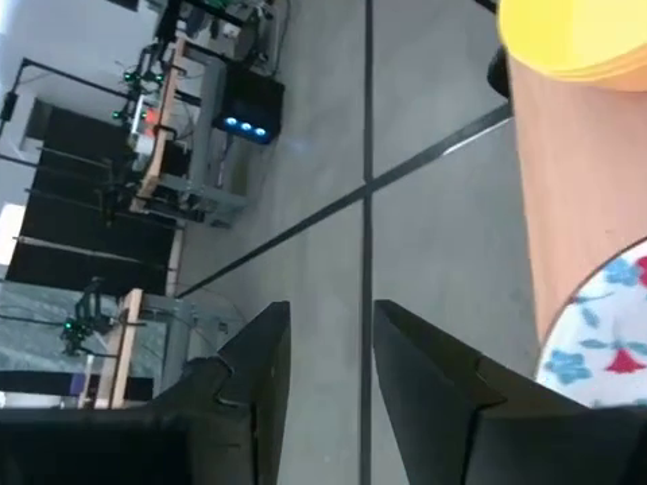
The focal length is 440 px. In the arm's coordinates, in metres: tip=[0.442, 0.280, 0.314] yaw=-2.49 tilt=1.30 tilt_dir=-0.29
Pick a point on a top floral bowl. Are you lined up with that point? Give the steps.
Top floral bowl: at (632, 352)
Spot straight below the gripper: (581, 365)
Offset right in the image ≈ 0.012 m
Offset up in the image ≈ 0.002 m
Image right, in the arm's axes = (cos(yaw), sin(yaw)) = (cos(-2.49), sin(-2.49)) = (-0.795, -0.606)
Image up, in the arm's axes = (-sin(yaw), cos(yaw)) = (0.606, -0.795)
Move = offset right × image right + offset up × image up = 0.012 × (-0.795, -0.606) + 0.002 × (0.606, -0.795) = (-0.008, -0.009) m
Goal = tip + move = (0.442, 0.280) + (-0.008, -0.009) = (0.434, 0.271) m
Length of the move = √((-0.008)² + (-0.009)²) = 0.012 m
Lined up (within 0.02 m)? 0.012 < 0.02, so yes
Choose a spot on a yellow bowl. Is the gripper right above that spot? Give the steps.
Yellow bowl: at (569, 35)
Spot straight below the gripper: (581, 365)
Offset right in the image ≈ 0.035 m (measured in the arm's xy plane; from this camera angle, the point appears left of the landing spot)
Offset up in the image ≈ 0.140 m
Image right, in the arm's axes = (cos(yaw), sin(yaw)) = (cos(-2.49), sin(-2.49)) = (-0.795, -0.606)
Image up, in the arm's axes = (-sin(yaw), cos(yaw)) = (0.606, -0.795)
Move = offset right × image right + offset up × image up = 0.035 × (-0.795, -0.606) + 0.140 × (0.606, -0.795) = (0.057, -0.133) m
Goal = tip + move = (0.442, 0.280) + (0.057, -0.133) = (0.499, 0.147) m
Length of the move = √(0.057² + (-0.133)²) = 0.145 m
Lined up (within 0.02 m)? 0.145 ≥ 0.02, so no
